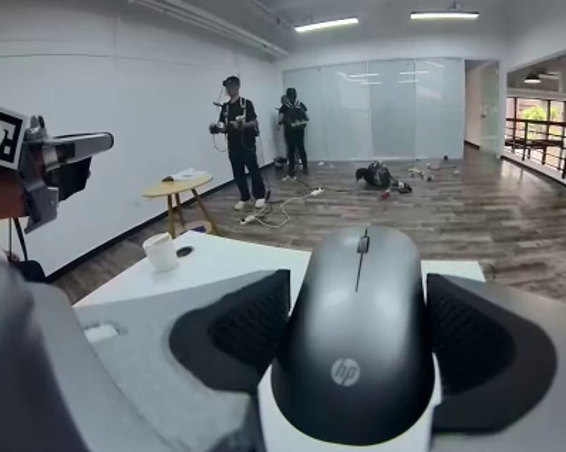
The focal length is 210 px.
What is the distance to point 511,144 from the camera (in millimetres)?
2872

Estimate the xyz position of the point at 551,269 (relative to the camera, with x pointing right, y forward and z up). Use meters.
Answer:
(1.663, 0.733, -0.425)

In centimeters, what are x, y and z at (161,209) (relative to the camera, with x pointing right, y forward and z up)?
(-160.7, 289.5, 16.2)

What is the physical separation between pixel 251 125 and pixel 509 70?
4866 mm

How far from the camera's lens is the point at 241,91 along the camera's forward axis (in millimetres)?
3611

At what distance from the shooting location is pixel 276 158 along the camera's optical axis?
4.599 meters

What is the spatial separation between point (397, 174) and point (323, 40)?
3.310 meters

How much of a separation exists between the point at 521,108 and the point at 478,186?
3649 mm

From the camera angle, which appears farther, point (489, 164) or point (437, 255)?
point (489, 164)

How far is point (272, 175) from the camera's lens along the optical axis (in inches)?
162.19

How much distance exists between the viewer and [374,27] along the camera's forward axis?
9.414ft

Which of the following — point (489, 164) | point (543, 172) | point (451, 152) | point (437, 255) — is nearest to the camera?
point (437, 255)

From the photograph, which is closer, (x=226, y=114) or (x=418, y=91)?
(x=226, y=114)

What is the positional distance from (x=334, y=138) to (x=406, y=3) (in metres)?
3.210

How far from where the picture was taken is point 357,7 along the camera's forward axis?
2.666 metres

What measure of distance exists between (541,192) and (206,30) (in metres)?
5.351

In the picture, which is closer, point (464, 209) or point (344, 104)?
point (464, 209)

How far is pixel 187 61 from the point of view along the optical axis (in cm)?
260.1

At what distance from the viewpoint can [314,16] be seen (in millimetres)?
3122

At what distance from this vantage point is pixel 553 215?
1037mm

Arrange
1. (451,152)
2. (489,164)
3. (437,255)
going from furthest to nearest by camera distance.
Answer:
(451,152) > (489,164) > (437,255)

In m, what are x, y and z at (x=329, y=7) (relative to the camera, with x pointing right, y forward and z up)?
(0.543, 2.803, 4.103)

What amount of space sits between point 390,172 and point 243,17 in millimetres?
3935
